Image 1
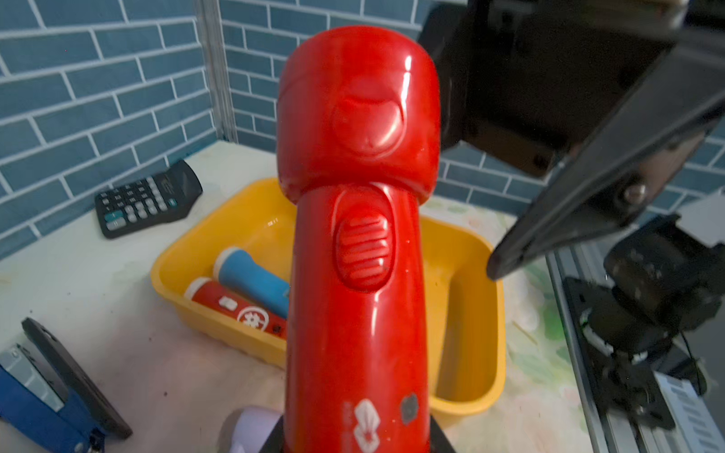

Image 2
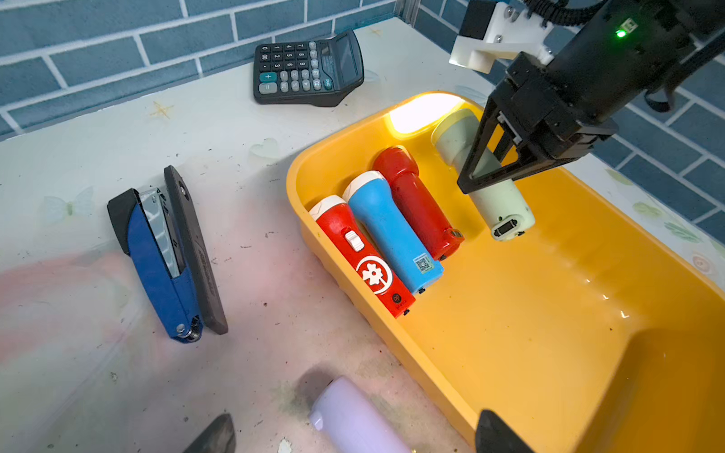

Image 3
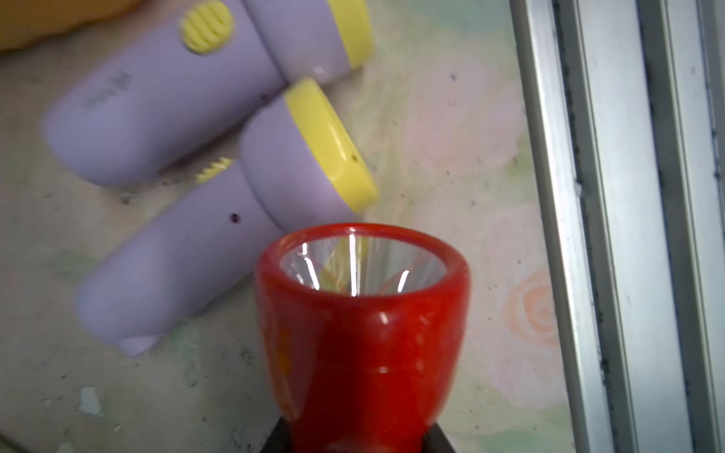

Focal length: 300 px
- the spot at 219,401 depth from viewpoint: 0.14 m.
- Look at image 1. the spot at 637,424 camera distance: 0.30 m.
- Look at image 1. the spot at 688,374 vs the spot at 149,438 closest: The spot at 149,438.
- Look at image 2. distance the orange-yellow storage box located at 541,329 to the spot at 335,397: 0.21 m.
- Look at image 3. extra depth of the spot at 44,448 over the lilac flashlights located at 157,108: 0.05 m.
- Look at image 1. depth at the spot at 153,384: 0.28 m.
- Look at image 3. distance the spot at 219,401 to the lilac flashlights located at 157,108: 0.12 m.
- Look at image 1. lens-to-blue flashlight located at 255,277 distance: 0.33 m.
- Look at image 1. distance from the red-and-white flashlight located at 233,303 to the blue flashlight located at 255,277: 0.05 m.
